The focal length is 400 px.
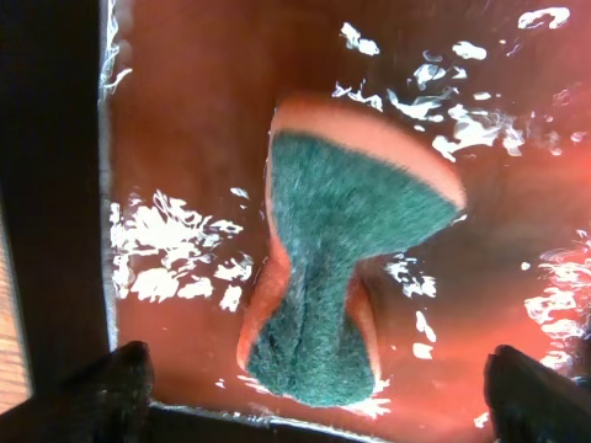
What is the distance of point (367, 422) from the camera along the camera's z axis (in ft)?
0.576

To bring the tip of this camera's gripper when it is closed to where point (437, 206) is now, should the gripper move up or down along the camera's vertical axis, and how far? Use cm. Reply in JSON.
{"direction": "up", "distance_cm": 3.7}

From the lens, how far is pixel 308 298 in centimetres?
11.3

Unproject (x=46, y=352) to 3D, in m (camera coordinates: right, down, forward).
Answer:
(-0.075, 0.039, 0.124)

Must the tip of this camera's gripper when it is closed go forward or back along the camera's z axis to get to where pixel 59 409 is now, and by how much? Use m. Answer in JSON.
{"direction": "back", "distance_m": 0.030}

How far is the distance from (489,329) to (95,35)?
0.518 ft

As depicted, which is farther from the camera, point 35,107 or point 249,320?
point 249,320

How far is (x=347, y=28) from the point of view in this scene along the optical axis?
0.337ft

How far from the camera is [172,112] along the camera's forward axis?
119 millimetres

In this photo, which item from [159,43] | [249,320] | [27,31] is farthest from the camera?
[249,320]

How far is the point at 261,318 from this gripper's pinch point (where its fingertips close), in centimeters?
4.1

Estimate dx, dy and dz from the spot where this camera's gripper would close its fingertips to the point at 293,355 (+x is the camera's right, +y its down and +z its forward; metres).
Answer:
(-0.006, 0.008, 0.030)

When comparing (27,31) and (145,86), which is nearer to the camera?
(27,31)

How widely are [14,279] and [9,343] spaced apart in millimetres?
101

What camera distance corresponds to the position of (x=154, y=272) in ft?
0.484

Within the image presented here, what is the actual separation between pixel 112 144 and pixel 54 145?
21 millimetres

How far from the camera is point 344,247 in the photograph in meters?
0.101

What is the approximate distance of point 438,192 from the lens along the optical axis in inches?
3.54

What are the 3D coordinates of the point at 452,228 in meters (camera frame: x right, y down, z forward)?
(0.051, 0.002, 0.126)

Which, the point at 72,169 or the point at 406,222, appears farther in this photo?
the point at 72,169

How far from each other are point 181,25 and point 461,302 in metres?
0.125

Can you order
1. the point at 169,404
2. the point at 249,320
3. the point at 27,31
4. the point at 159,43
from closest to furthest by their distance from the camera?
the point at 27,31, the point at 159,43, the point at 249,320, the point at 169,404

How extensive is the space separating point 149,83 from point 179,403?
0.137 m

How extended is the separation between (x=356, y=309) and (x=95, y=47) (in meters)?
0.105

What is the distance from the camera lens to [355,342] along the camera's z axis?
12.3cm

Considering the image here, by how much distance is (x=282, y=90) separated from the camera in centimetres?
11.3

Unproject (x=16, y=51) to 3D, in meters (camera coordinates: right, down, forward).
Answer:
(-0.058, -0.036, 0.087)
